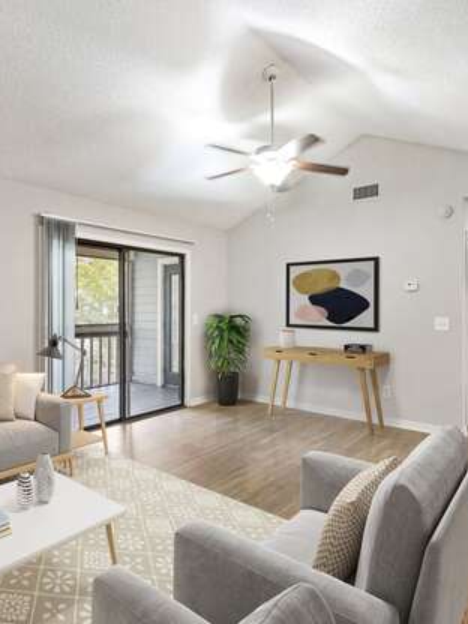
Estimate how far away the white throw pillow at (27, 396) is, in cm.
342.0
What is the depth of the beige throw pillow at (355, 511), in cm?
133.1
